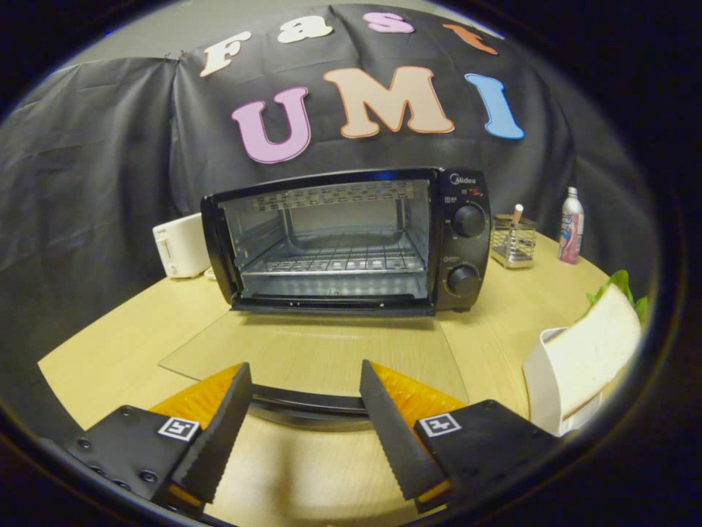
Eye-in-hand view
1. depth of the dark door handle located at [308, 399]
Give it in m.
0.142 m
2. Work out how far the white toaster located at [181, 245] is from the camera's viewpoint. Give it in m.
0.488 m
3. Quick one: point [395, 386] or point [217, 115], which is farther out from the camera?
point [217, 115]
4. Now find how far the white toaster located at [181, 245] is from the dark door handle located at [308, 399]. Give it in m.
0.548 m
5. What's the straight distance from point [354, 354] over to point [217, 115]? Give it in m.
1.018 m
6. Give me the range from the camera to point [379, 290]. Give it in m.
0.319 m
